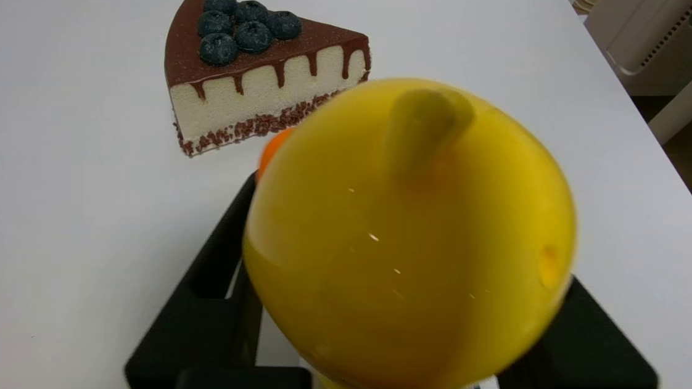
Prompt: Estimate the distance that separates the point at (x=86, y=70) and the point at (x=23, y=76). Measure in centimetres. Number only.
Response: 3.4

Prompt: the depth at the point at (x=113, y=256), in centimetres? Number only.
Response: 16.5

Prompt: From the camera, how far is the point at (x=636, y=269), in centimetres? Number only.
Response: 18.4

